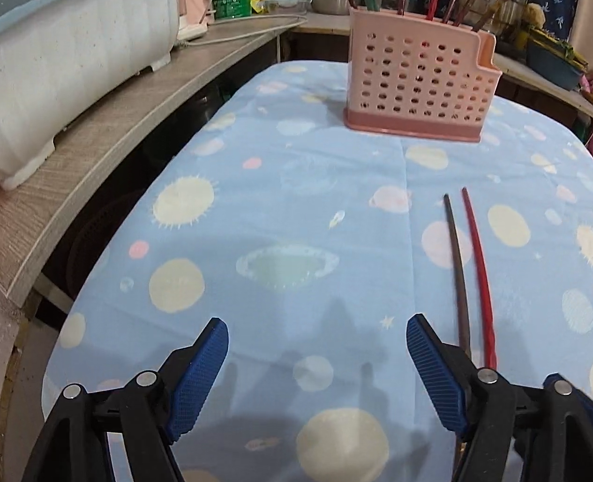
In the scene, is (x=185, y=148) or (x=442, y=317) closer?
(x=442, y=317)

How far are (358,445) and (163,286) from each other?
176 mm

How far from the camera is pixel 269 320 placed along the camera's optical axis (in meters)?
0.187

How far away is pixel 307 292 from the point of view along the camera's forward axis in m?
0.198

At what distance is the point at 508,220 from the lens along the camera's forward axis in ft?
0.745

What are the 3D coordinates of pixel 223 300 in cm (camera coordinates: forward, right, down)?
(19.6, -5.2, 4.2)

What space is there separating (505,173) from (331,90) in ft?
0.899

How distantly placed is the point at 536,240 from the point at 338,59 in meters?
0.720

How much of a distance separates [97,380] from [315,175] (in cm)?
26.0

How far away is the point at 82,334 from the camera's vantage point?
178 millimetres

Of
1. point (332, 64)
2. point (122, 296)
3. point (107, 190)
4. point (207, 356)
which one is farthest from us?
point (107, 190)

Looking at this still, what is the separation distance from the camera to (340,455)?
131 mm

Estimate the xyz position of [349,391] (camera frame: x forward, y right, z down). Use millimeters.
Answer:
(155, 30, 91)

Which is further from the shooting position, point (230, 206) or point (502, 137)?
point (502, 137)

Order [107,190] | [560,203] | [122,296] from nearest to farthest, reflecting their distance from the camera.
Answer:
[122,296], [560,203], [107,190]

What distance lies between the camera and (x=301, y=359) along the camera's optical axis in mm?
170

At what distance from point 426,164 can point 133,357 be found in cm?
32.0

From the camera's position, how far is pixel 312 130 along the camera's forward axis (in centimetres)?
32.0

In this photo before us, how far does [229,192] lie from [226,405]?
0.182 m

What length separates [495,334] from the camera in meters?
0.164

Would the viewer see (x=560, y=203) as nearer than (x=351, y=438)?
No

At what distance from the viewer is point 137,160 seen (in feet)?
1.966

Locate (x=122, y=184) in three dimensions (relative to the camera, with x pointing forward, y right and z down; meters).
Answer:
(0.584, -0.413, -0.131)
